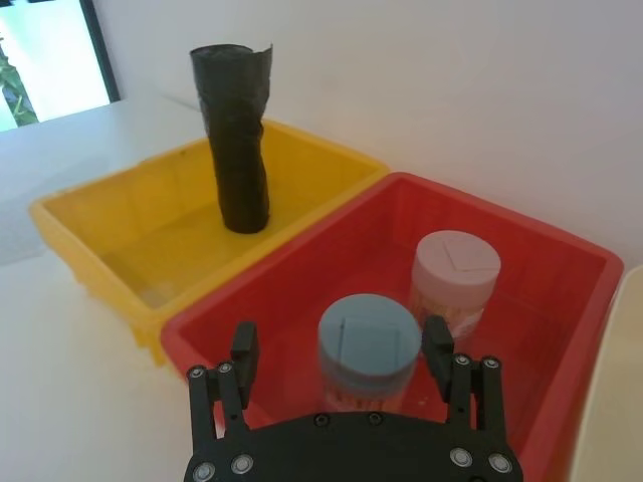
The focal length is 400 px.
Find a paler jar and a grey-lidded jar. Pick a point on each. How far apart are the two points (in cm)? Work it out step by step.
Paler jar: at (454, 276), depth ≈ 22.6 cm
Grey-lidded jar: at (369, 346), depth ≈ 18.6 cm
Gap across the image ≈ 6.1 cm
Depth gap = 22.6 - 18.6 = 4.0 cm
Distance = √(gap across the image² + depth gap²) = √(6.1² + 4.0²) = 7.3 cm
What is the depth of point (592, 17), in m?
0.250
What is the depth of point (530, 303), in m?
0.309
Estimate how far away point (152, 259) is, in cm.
36.5
